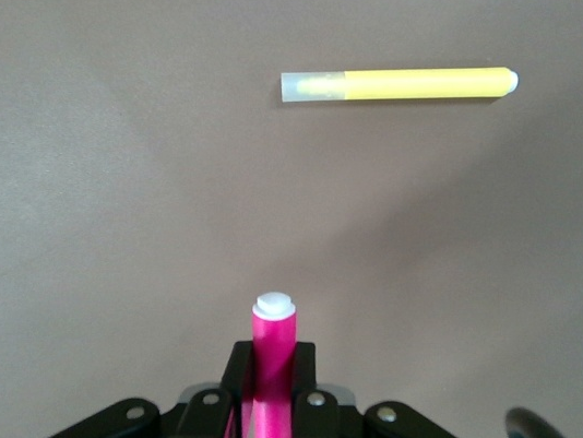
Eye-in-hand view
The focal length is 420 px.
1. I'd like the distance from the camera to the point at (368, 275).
About 26.6 cm.
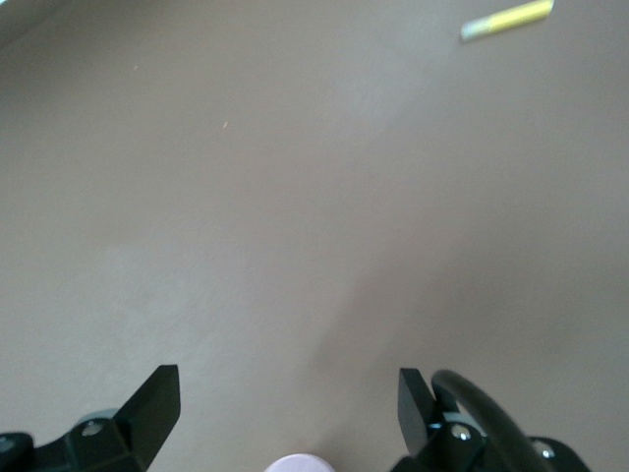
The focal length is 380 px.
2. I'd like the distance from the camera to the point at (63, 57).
About 45.8 cm.
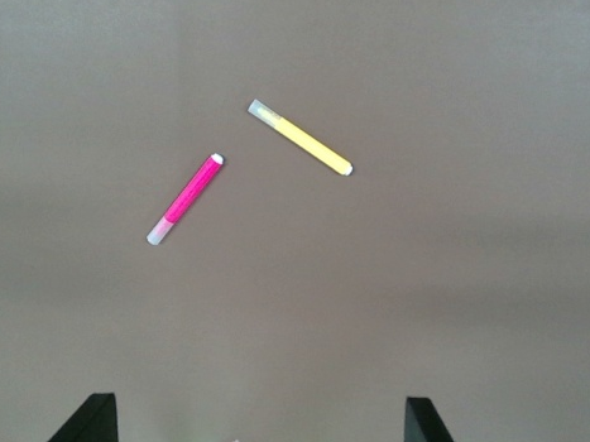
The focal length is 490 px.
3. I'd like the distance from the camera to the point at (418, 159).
About 55.1 cm.
